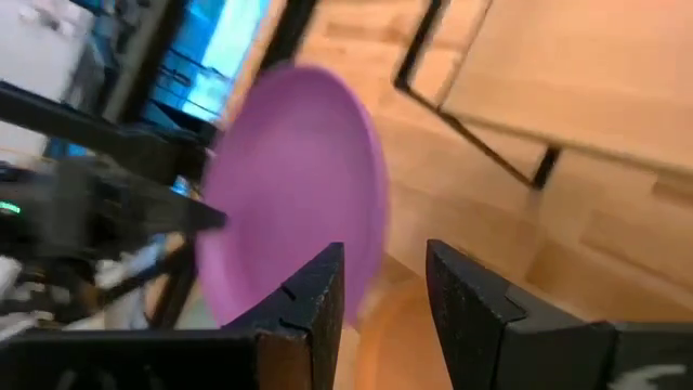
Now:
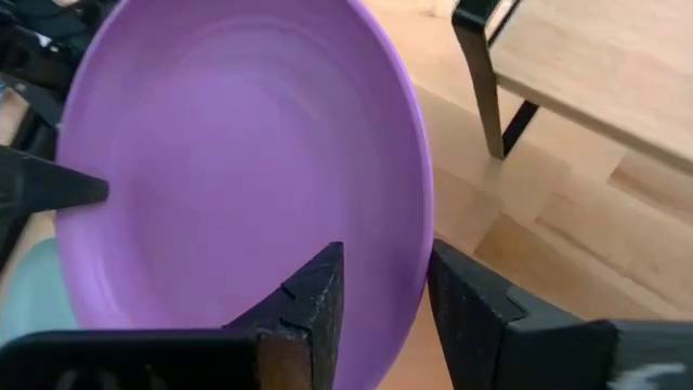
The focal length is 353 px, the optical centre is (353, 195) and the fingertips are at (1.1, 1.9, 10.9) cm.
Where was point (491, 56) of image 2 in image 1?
[441, 105]
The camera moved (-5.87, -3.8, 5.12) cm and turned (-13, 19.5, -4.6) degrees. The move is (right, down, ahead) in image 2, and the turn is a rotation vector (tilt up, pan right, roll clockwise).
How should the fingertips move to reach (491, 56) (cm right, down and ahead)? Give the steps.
Match in image 1: (441, 105)
Lens distortion: small
Without the rotation = (441, 105) rotated by (13, -19.5, 4.6) degrees = (332, 20)
Shift in x = 332 − 491 = -159 px
Pixels from centre = 332 − 353 = -21 px
Depth = (focal length × move right − pixels from centre × move ahead) ÷ shift = (353 × (-5.87) − (-21) × 5.12) ÷ (-159) = (-2072.11 − (-107.52)) ÷ (-159) = -1964.59 ÷ (-159) = 12.4 cm
Right of the camera = (x − centre x) × depth ÷ focal length = (491 − 353) × 12.4 ÷ 353 = 4.8 cm
Down from the camera = (y − centre y) × depth ÷ focal length = (56 − 195) × 12.4 ÷ 353 = -4.9 cm
From the fingertips = (right, down, depth) − fingertips = (4.8, -4.9, 12.4) − (1.1, 1.9, 10.9) = (3.7, -6.8, 1.5) cm
Between the fingers? no
